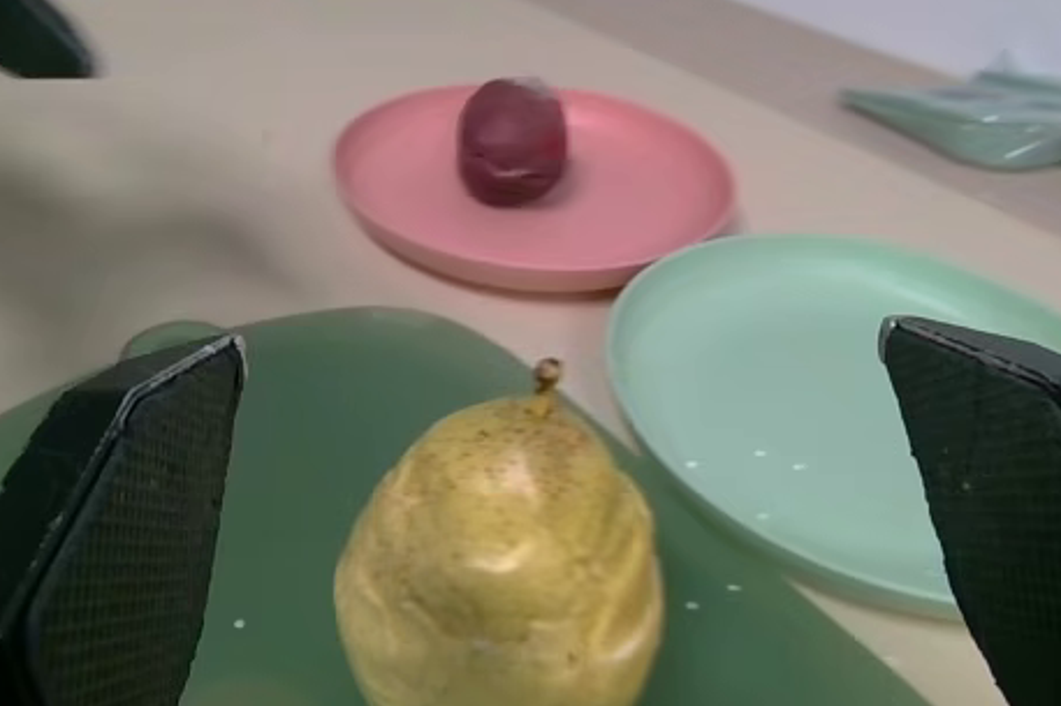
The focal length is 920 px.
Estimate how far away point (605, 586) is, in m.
0.184
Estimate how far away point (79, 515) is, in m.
0.064
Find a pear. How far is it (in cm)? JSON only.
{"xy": [494, 575], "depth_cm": 17.8}
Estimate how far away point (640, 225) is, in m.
0.427
